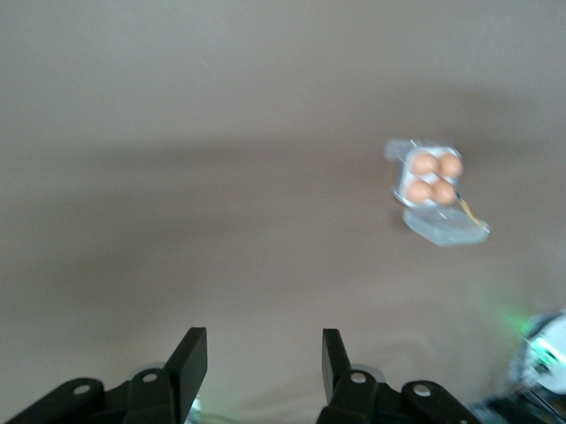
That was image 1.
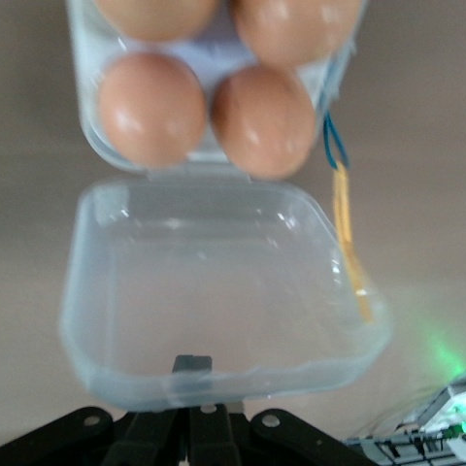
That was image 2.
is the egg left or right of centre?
left
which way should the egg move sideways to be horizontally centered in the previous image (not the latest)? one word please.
left
